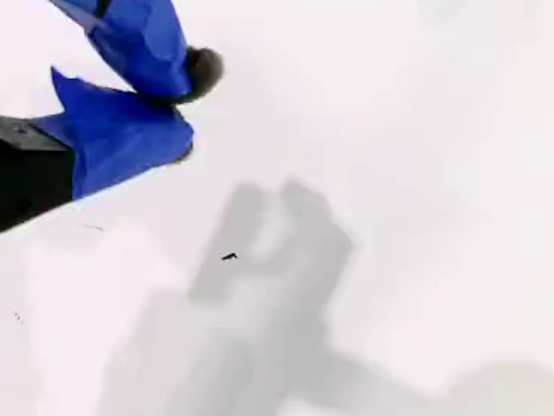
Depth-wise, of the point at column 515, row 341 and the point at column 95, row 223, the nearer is the point at column 515, row 341.
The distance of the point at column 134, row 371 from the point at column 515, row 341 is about 11 centimetres.
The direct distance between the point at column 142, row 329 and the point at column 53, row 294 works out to 4 centimetres.
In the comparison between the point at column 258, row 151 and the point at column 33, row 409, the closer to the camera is the point at column 258, row 151.
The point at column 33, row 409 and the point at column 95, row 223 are 7 centimetres apart.
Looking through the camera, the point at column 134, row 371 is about 19 centimetres away.
